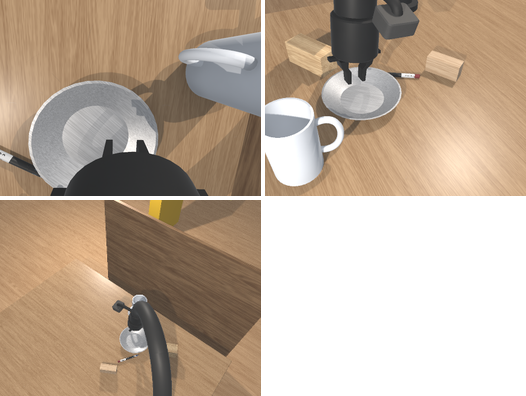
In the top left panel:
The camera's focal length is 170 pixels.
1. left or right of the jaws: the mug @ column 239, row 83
right
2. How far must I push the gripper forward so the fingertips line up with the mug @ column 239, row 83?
about 1.0 cm
